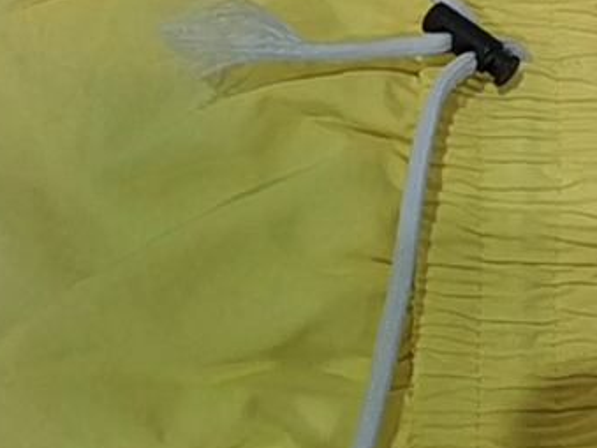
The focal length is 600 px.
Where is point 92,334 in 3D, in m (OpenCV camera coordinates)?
(-0.055, 0.029, 0.151)

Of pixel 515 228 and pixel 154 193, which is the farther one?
pixel 154 193

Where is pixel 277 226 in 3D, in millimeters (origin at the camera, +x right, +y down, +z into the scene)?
(-5, 1, 146)

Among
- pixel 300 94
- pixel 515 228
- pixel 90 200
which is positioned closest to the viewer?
pixel 515 228

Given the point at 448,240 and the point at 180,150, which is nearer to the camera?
the point at 448,240

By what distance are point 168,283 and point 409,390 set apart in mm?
65

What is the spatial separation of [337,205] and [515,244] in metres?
0.04

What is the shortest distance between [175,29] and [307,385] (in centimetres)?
11.6

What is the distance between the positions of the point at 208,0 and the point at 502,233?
0.11 m

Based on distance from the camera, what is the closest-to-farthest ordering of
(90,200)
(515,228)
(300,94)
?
1. (515,228)
2. (300,94)
3. (90,200)

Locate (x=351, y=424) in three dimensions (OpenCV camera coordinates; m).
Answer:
(0.013, 0.047, 0.136)

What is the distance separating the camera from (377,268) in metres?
0.14

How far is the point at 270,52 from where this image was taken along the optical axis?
159mm

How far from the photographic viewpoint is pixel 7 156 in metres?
0.20

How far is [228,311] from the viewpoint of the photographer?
0.475 feet

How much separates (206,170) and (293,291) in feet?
0.14

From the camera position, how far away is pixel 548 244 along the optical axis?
5.06 inches

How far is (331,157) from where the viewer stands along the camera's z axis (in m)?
0.15

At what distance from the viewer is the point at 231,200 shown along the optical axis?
0.503ft

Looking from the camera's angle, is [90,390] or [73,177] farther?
[73,177]

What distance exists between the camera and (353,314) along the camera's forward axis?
13.9 cm

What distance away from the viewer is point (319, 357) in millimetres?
141

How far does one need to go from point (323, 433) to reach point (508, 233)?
0.06 metres
